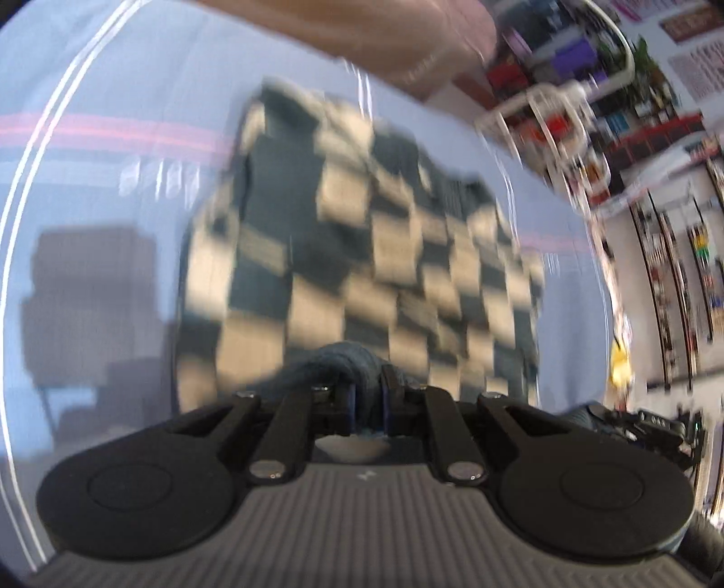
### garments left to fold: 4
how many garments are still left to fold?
4 garments

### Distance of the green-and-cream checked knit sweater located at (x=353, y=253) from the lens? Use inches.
Approximately 10.8 in.

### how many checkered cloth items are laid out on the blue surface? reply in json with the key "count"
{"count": 1}

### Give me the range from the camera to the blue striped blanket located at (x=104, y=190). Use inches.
Approximately 6.9 in.

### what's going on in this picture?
a black gripper is over a dark green and cream checkered garment lying on a light blue cloth, with a cluttered room and shelves off to the right.

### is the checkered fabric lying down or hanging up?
lying down

